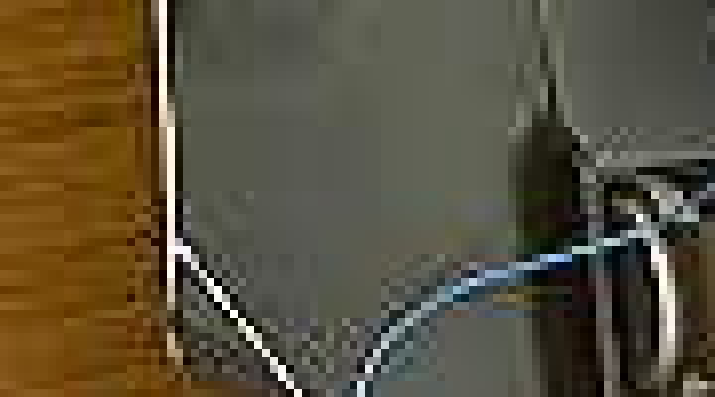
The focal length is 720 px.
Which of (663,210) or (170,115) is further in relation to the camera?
(170,115)

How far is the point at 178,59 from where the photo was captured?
1.406ft

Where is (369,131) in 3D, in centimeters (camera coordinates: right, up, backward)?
(0.8, 3.9, -42.4)

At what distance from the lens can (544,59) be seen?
0.435m

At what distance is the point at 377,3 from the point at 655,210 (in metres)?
0.207

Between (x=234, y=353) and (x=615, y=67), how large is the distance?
11.94 inches

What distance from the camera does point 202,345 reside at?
412 mm

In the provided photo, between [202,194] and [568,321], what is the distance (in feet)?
0.707

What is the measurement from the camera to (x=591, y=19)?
477 millimetres

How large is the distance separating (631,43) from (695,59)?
0.170ft

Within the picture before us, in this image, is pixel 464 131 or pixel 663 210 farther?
pixel 464 131

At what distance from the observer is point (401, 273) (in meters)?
0.406

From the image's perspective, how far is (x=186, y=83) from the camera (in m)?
0.427

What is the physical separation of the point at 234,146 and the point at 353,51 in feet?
0.291

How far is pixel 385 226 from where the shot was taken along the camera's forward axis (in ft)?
1.351

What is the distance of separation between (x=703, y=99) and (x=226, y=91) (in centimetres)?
32.0

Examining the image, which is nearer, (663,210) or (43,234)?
(663,210)

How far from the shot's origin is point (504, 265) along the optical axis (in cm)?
40.6

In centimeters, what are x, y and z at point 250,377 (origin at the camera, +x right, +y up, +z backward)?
(-5.6, -9.6, -40.5)

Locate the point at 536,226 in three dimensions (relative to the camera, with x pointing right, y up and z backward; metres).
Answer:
(0.104, -0.016, -0.411)

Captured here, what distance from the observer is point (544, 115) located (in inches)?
16.79
